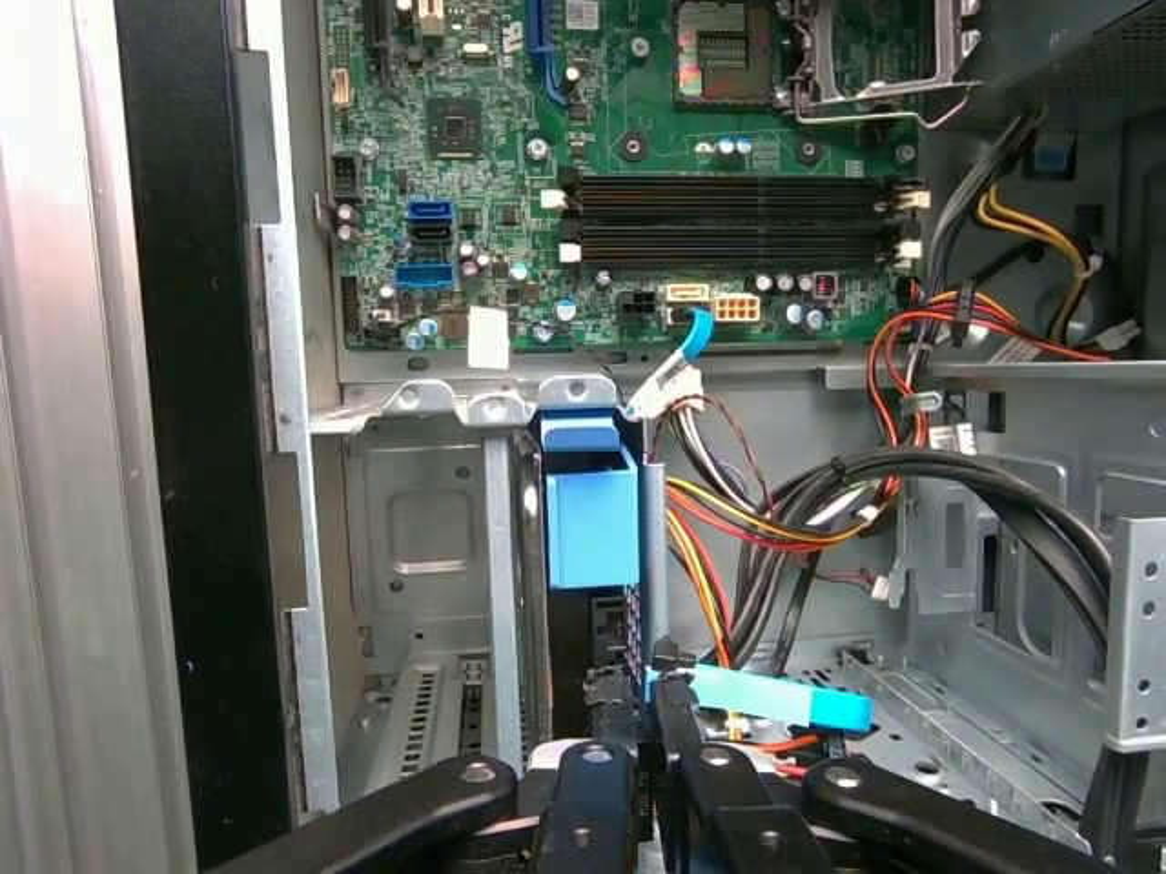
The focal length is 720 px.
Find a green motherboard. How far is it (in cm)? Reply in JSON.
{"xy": [476, 108], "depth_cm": 29.3}
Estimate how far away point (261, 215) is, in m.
0.141
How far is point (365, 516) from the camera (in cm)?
31.8
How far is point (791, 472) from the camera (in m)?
0.341
